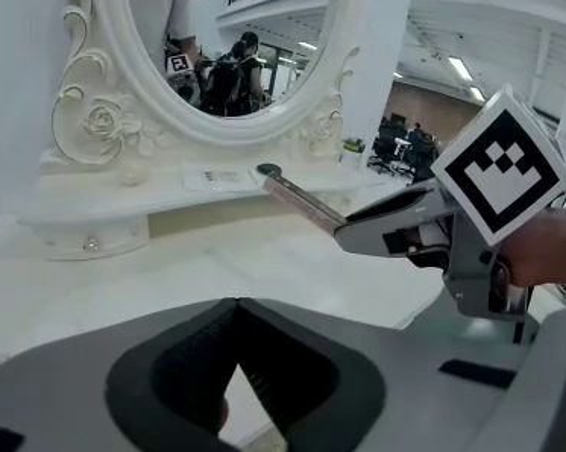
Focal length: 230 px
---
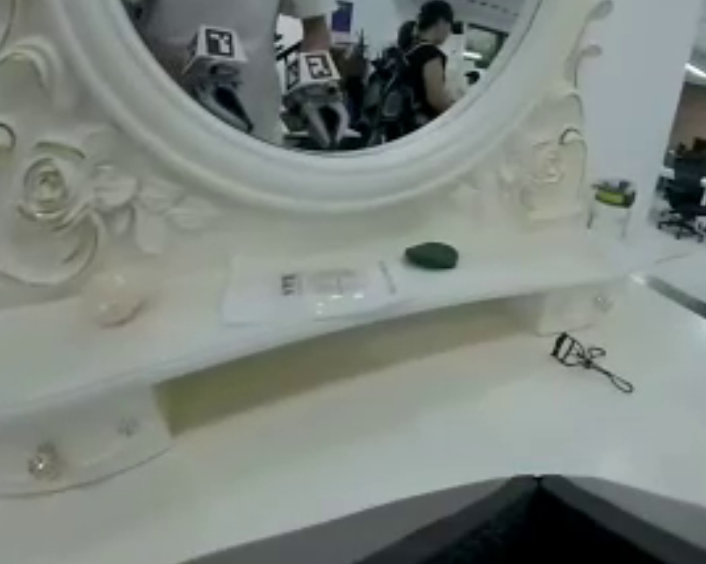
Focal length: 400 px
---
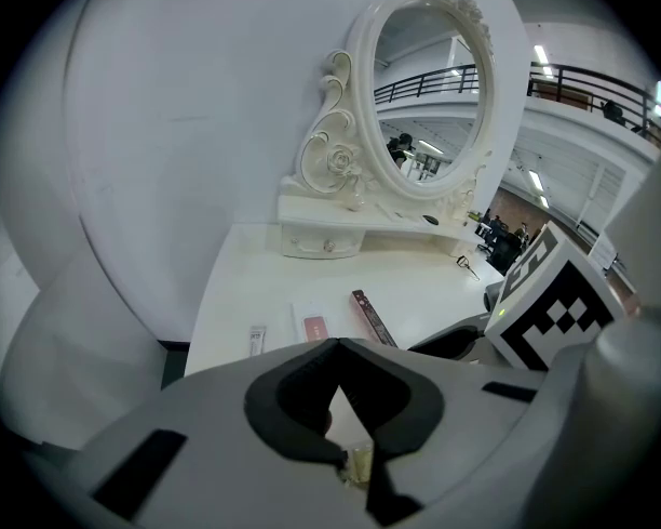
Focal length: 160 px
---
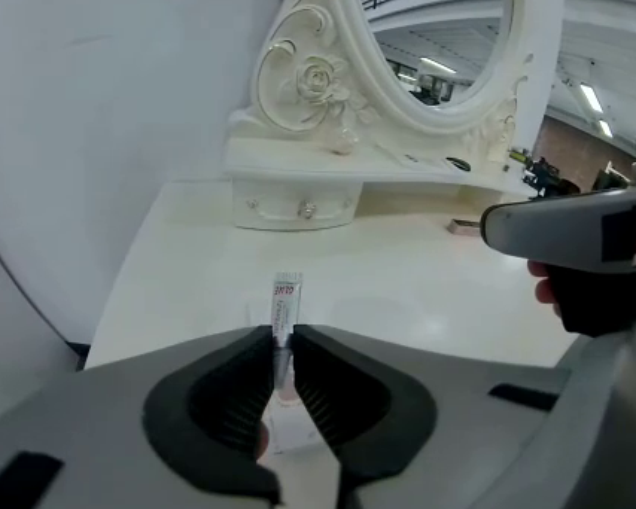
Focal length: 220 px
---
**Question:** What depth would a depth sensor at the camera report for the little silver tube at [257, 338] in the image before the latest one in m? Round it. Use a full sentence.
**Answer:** The little silver tube at [257, 338] in the image before the latest one appears at a camera distance of 0.19 m.

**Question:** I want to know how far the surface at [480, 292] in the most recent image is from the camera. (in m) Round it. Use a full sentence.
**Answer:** The distance between the lens and the surface at [480, 292] in the most recent image is 0.28 m.

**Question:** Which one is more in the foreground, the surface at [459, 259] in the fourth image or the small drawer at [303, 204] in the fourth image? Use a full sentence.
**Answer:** Comparing how far the surface at [459, 259] in the fourth image and the small drawer at [303, 204] in the fourth image are from the camera, the nearer is the small drawer at [303, 204] in the fourth image.

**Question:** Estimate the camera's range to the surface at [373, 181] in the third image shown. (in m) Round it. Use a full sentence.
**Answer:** From where the picture was taken, the surface at [373, 181] in the third image shown is about 0.38 m away.

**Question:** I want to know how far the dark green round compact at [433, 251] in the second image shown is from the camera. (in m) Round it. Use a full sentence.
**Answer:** The estimated depth of the dark green round compact at [433, 251] in the second image shown from the camera is 0.41 m.

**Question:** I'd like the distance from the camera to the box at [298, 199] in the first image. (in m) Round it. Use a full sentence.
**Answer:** From where the picture was taken, the box at [298, 199] in the first image is about 0.26 m away.

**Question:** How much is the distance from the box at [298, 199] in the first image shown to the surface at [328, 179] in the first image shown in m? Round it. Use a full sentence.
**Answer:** The distance of the box at [298, 199] in the first image shown from the surface at [328, 179] in the first image shown is about 0.33 m.

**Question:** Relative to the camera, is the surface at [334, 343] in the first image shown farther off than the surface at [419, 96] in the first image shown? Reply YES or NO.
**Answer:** NO

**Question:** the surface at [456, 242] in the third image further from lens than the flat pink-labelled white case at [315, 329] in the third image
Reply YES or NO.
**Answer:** YES

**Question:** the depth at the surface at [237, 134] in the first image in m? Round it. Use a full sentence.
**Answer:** In camera coordinates, the surface at [237, 134] in the first image has a depth of 0.43 m.

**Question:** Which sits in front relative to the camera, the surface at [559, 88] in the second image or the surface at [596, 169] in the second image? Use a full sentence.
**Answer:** The nearer to the camera, of the surface at [559, 88] in the second image and the surface at [596, 169] in the second image, is the surface at [559, 88] in the second image.

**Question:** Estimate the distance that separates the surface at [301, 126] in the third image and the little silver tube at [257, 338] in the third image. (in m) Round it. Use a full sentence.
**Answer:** The actual distance between the surface at [301, 126] in the third image and the little silver tube at [257, 338] in the third image is close to 0.41 m.

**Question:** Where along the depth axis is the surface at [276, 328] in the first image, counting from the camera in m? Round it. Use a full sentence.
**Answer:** The distance between the lens and the surface at [276, 328] in the first image is 0.09 m.

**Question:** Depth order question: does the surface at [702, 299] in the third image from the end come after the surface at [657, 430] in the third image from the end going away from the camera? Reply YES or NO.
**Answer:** YES

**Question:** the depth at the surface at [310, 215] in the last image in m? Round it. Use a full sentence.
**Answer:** Relative to the camera, the surface at [310, 215] in the last image sits at a depth of 0.27 m.

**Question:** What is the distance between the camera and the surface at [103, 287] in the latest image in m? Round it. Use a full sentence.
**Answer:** The surface at [103, 287] in the latest image has a depth from the camera of 0.42 m.

